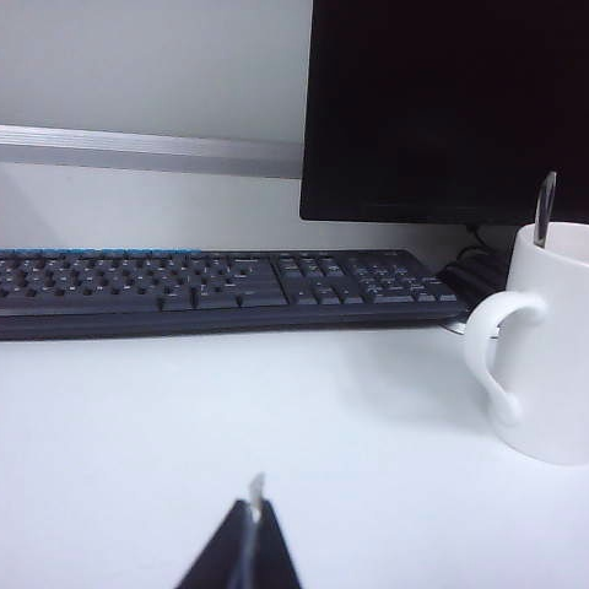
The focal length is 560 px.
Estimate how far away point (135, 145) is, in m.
0.572
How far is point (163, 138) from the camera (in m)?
0.569
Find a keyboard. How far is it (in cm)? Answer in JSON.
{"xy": [178, 288], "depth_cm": 43.7}
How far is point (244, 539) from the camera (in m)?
0.089
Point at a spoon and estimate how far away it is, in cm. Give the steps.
Pixel: (545, 212)
Opposite edges: (538, 246), (550, 172)
Span in pixels = √((550 − 538)² + (246 − 172)²) = 75 px
Physical span ≈ 3.9 cm
Depth = focal length × physical span ÷ span in pixels = 560 × 3.9 ÷ 75 = 29.1 cm
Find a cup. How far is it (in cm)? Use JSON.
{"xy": [576, 342], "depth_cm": 29.1}
